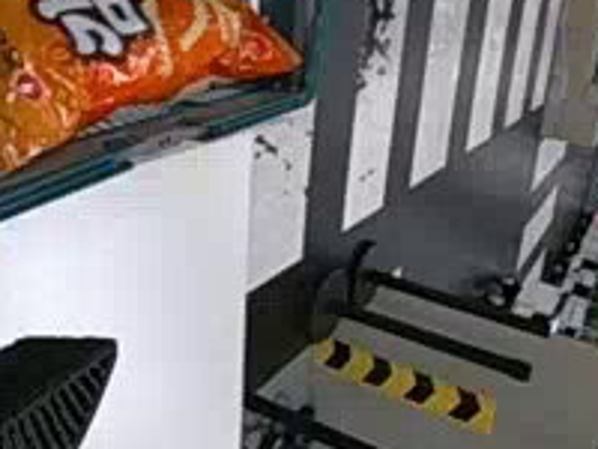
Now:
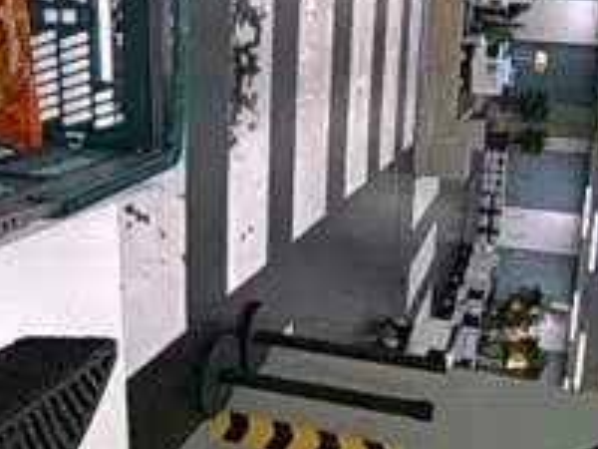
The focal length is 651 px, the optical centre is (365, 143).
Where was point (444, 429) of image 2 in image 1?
[539, 391]
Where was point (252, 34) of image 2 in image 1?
out of view
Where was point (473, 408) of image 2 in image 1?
[573, 377]
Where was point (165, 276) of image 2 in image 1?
[288, 207]
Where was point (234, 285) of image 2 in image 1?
[350, 223]
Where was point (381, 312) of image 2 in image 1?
[490, 269]
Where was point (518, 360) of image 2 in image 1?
out of view
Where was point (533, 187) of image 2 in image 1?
out of view
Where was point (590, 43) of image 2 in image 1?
out of view
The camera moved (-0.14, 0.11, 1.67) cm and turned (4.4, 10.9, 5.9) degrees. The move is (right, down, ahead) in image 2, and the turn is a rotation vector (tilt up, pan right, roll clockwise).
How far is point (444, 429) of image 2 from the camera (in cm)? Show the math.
Same point in image 1: (539, 391)
Lens distortion: small
Without the rotation = (539, 391) rotated by (-4.4, -10.9, -5.9) degrees = (441, 427)
Shift in x = 441 - 444 = -3 px, too small to triangulate
Depth by eye: about 268.9 cm
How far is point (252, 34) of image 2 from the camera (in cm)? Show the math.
Same point in image 1: out of view, so can't triangulate
Depth by eye: about 267.8 cm
